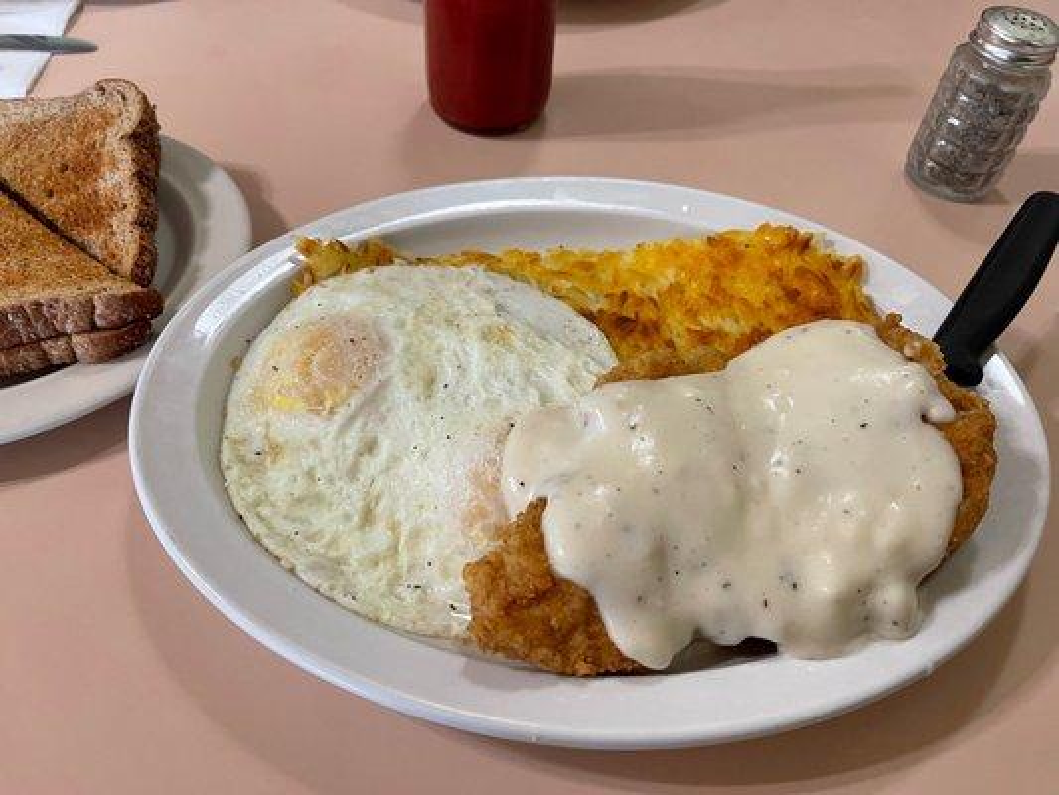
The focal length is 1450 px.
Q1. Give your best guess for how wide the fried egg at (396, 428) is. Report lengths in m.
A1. About 0.131 m.

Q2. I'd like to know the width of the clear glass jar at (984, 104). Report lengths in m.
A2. About 0.044 m.

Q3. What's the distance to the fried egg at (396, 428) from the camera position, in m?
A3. About 0.522 m.

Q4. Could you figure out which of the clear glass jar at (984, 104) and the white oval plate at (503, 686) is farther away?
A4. The clear glass jar.

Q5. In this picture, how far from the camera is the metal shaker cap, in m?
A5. About 0.625 m.

